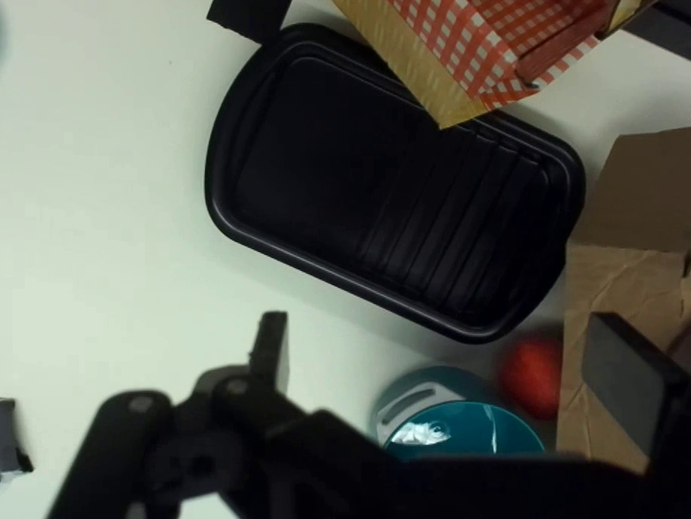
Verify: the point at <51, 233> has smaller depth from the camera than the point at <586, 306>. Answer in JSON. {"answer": false}
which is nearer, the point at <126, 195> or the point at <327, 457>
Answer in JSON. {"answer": "point at <327, 457>"}
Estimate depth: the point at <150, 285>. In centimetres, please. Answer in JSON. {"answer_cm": 41.9}
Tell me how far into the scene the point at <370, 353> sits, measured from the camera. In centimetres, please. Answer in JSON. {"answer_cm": 42.3}
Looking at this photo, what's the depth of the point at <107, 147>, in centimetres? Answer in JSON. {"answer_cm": 40.3}
